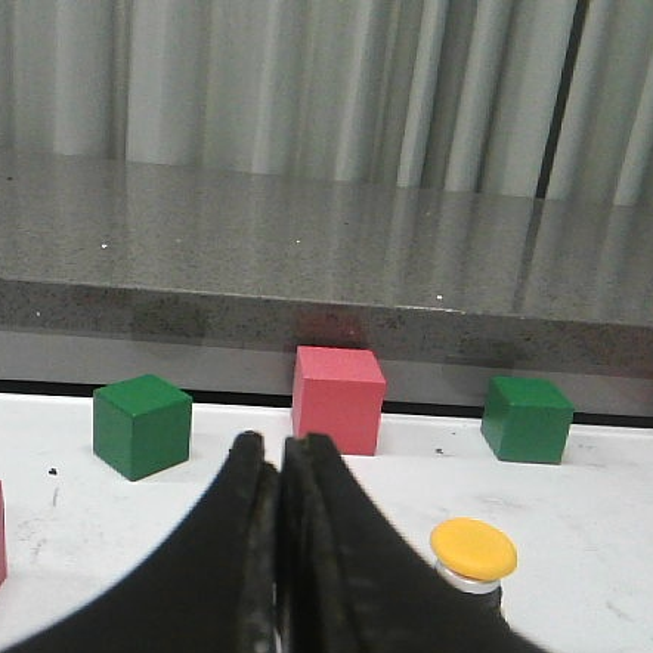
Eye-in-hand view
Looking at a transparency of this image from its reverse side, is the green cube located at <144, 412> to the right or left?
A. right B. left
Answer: A
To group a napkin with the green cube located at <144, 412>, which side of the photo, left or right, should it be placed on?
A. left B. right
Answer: A
